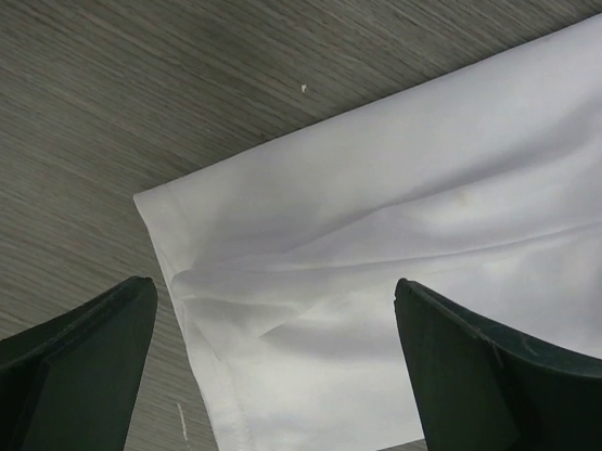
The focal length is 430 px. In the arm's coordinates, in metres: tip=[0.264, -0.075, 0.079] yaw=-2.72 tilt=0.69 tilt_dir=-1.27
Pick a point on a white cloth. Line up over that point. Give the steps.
White cloth: at (476, 183)
Going straight down, the gripper lands at: (263, 250)
Error right in the picture ≈ 0.109 m
Error up in the picture ≈ 0.033 m
Picture right, in the arm's axes = (cos(yaw), sin(yaw)) = (cos(-2.72), sin(-2.72)) = (-0.912, -0.409)
Picture up, in the arm's axes = (-sin(yaw), cos(yaw)) = (0.409, -0.912)
Move = error right * picture right + error up * picture up = 0.109 * (-0.912, -0.409) + 0.033 * (0.409, -0.912) = (-0.086, -0.075) m
New position = tip + move = (0.264, -0.075) + (-0.086, -0.075) = (0.178, -0.150) m
Distance to move = sqrt((-0.086)^2 + (-0.075)^2) = 0.114 m
Lined up before the move (within 0.02 m)? 0.114 >= 0.02, so no
